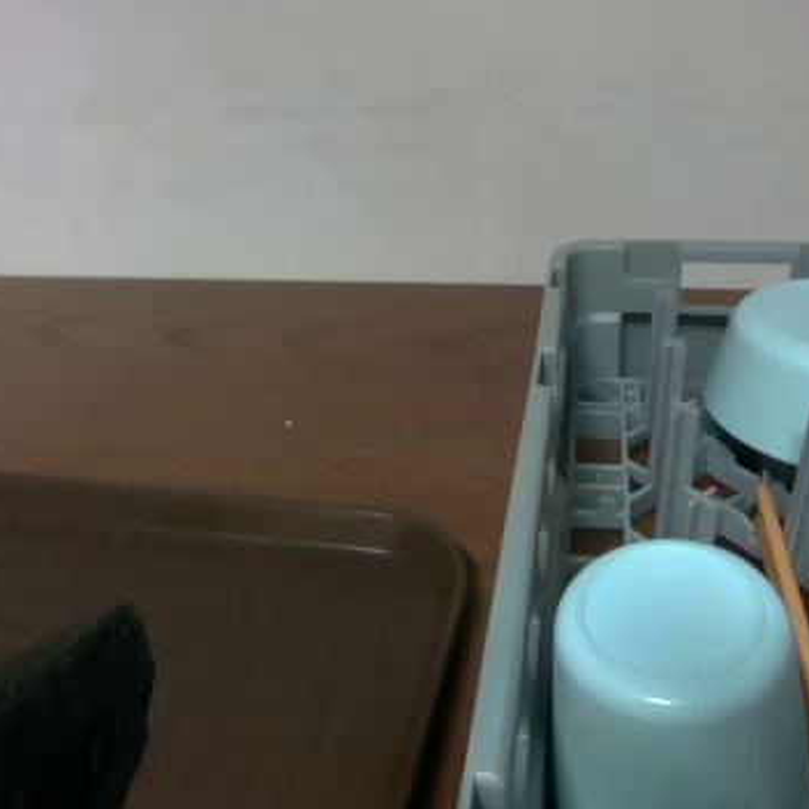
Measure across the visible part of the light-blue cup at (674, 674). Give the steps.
Actual span: about 5.4 cm
Endpoints: (553, 674), (796, 674)
Span in the image = 796 - 553 = 243 px
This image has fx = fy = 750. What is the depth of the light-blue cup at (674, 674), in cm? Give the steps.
Depth = focal length * actual span / span in the image = 750 * 5.4 / 243 = 16.7 cm
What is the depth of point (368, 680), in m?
0.287
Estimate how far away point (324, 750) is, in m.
0.261
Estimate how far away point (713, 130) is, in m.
0.529
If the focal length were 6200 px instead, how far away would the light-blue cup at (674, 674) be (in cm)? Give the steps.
Depth = focal length * actual span / span in the image = 6200 * 5.4 / 243 = 137.8 cm
